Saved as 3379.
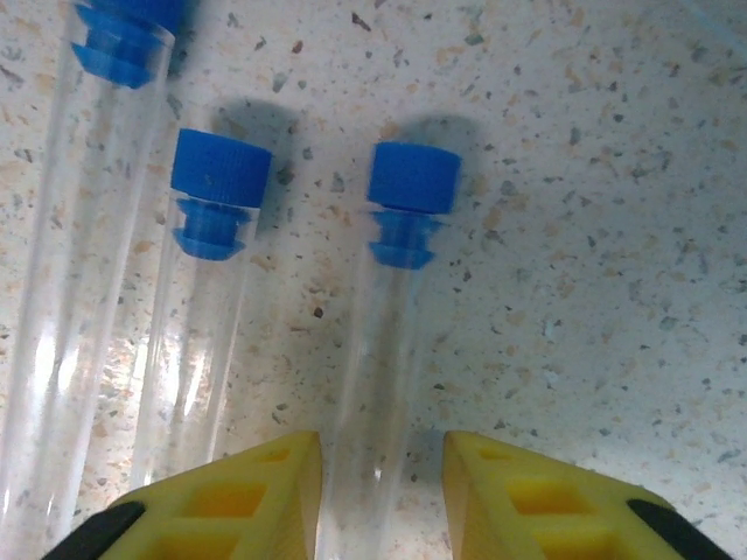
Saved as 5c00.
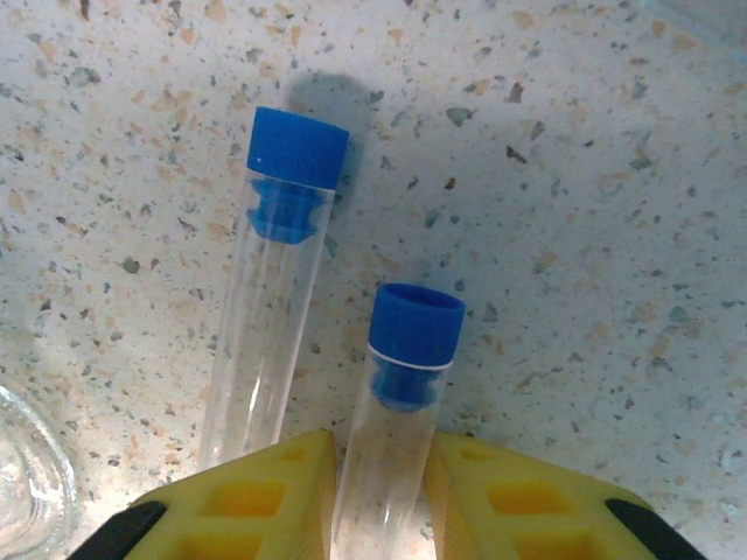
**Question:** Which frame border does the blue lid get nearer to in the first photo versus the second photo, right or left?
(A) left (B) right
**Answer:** B

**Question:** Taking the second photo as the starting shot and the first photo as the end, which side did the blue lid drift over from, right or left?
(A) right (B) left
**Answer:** B

